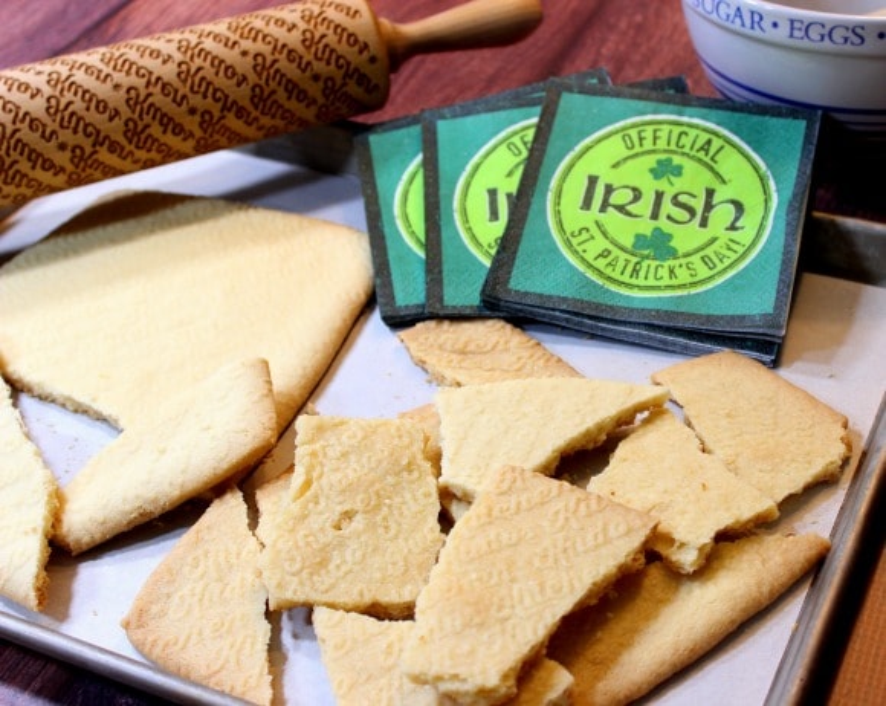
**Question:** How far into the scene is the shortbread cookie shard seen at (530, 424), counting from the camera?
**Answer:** Approx. 0.683 m

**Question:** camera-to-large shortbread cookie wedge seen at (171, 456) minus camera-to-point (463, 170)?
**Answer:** Approx. -0.124 m

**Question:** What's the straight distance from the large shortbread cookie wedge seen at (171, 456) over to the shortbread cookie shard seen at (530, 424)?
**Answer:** Approx. 0.149 m

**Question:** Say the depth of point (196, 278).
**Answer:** Approx. 0.797 m

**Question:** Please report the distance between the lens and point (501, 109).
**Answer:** Approx. 0.829 m

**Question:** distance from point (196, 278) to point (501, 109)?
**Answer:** Approx. 0.173 m

